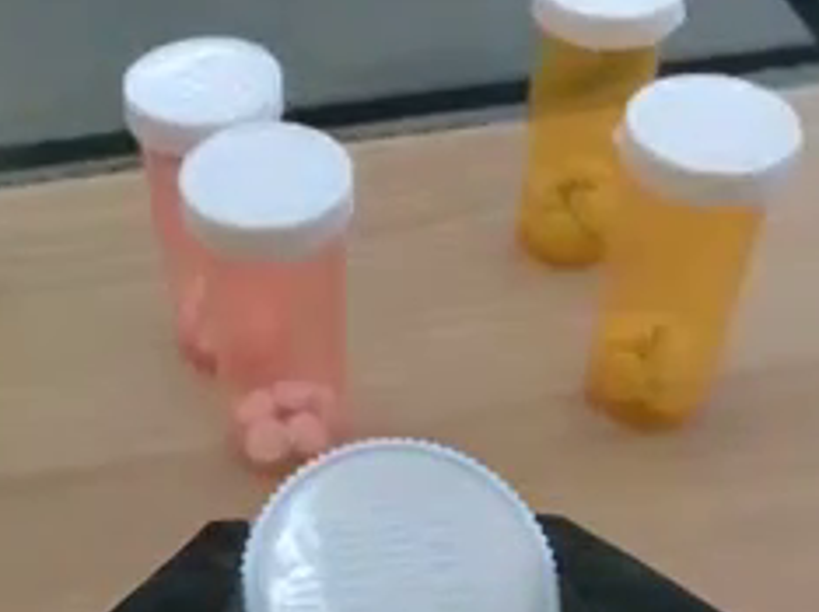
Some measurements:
Operator: Can you estimate how long the yellow bottle @ (708, 127) is?
Robot: The estimated length of the yellow bottle @ (708, 127) is 6.4 centimeters.
Operator: Ignore everything else; how wide is the pink bottle @ (267, 180)?
Robot: In reality, the pink bottle @ (267, 180) is 2.2 centimeters wide.
Operator: Let's figure out how wide the yellow bottle @ (708, 127) is.
Robot: In reality, the yellow bottle @ (708, 127) is 2.3 centimeters wide.
